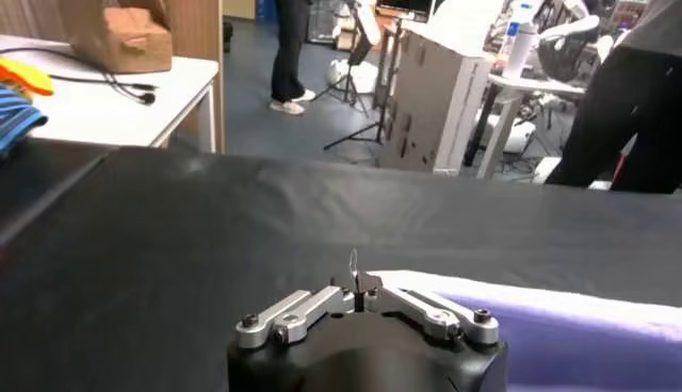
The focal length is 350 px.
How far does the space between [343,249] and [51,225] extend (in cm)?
26.9

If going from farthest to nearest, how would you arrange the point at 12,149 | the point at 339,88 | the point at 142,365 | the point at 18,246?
the point at 339,88 → the point at 12,149 → the point at 18,246 → the point at 142,365

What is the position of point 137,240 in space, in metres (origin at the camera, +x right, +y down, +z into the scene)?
(-0.185, 0.039, 0.315)

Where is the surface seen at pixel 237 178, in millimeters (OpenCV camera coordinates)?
(-124, -22, 414)

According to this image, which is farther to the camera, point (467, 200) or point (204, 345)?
point (467, 200)

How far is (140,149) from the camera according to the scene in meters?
0.435

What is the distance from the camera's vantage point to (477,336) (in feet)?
0.517

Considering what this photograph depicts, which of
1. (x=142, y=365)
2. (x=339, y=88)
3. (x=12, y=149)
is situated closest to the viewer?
(x=142, y=365)

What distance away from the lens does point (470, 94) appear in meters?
1.296

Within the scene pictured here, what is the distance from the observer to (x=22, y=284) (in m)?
0.265

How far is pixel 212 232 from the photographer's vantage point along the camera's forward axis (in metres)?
0.336

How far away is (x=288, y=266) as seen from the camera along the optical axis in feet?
1.030

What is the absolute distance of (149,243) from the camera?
0.314m

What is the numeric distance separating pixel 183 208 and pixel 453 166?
1.306 meters

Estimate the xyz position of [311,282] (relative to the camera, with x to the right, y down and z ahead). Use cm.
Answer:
(-2.7, 7.4, 30.3)

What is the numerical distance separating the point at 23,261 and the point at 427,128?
1463 mm

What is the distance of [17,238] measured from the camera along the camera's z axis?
29.9 cm

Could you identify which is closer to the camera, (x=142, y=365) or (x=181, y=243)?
(x=142, y=365)

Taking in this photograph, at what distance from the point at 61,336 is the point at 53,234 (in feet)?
0.371

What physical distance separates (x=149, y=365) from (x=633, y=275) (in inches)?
18.07

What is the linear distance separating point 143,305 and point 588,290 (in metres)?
0.399

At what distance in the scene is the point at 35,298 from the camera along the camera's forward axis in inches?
10.09

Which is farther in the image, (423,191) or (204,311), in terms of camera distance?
(423,191)
